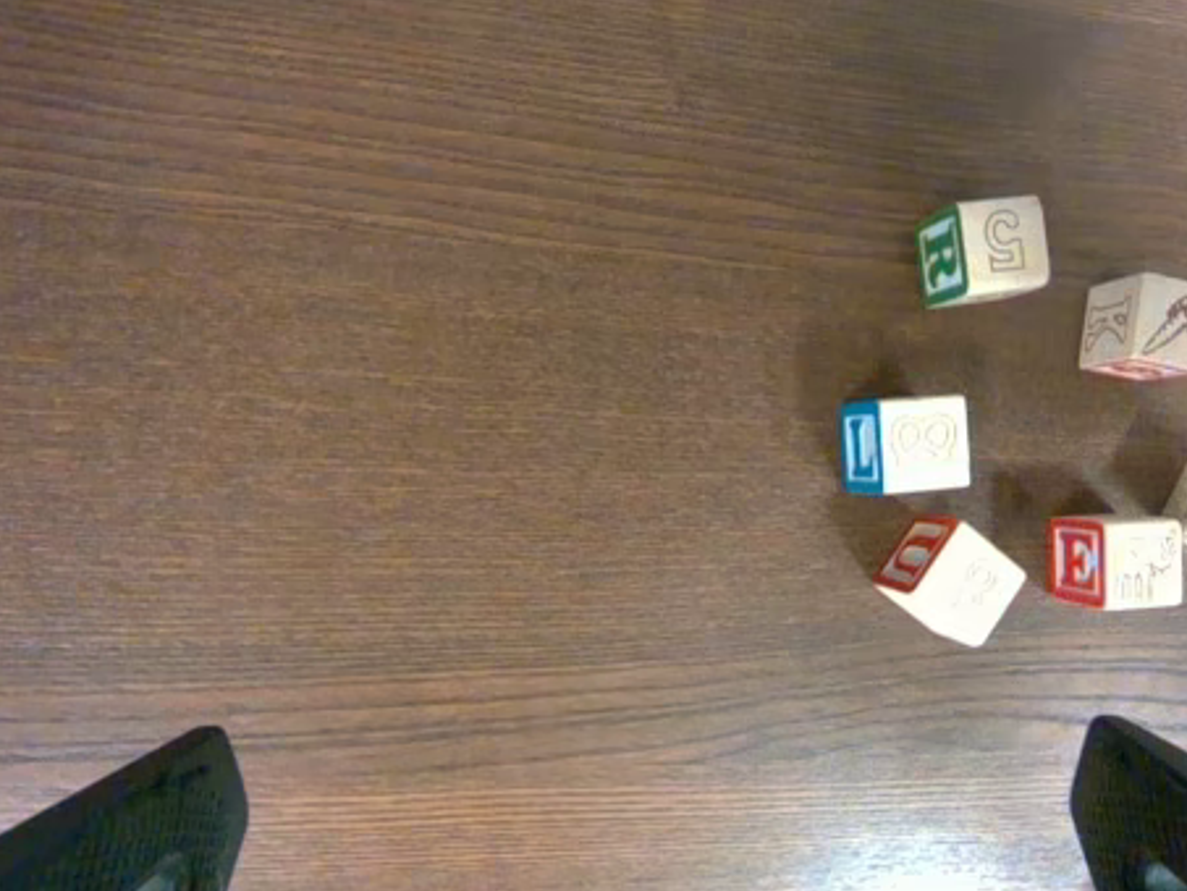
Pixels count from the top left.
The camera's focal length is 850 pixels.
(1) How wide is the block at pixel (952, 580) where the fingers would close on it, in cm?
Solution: 4.1
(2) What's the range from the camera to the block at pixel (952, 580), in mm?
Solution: 274
